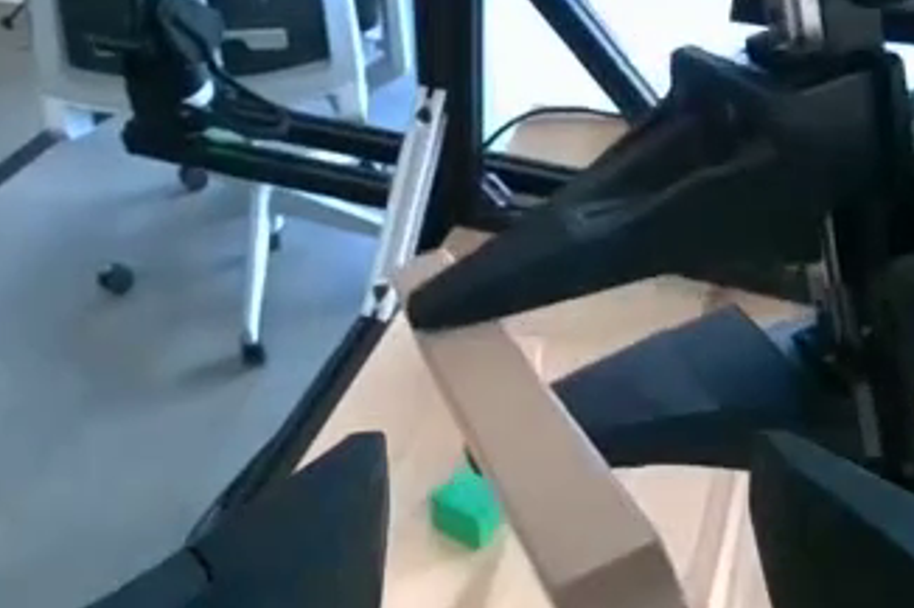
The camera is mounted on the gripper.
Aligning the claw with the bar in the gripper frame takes 0.4 centimeters right and 1.9 centimeters down.
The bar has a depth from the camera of 12.0 centimeters.
